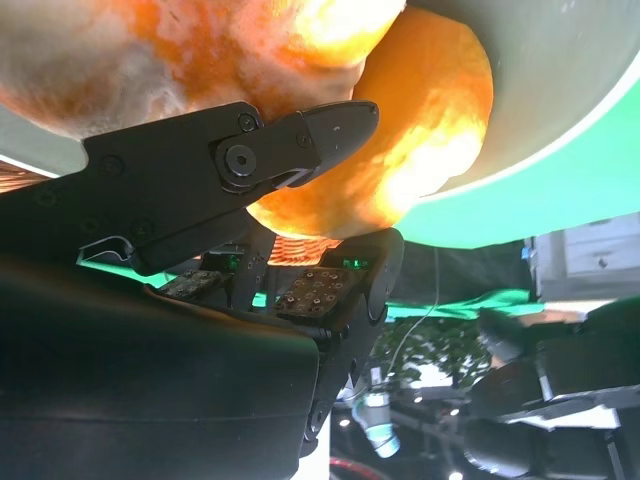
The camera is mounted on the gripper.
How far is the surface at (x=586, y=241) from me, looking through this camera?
About 171 centimetres
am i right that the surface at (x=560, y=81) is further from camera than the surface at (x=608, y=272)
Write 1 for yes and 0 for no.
0
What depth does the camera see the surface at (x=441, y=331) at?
About 409 centimetres
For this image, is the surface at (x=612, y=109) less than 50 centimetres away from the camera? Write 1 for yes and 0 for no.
1
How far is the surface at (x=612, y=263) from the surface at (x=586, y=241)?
About 14 centimetres
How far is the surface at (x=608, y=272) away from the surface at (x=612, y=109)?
About 172 centimetres
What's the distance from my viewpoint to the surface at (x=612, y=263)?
About 163 centimetres
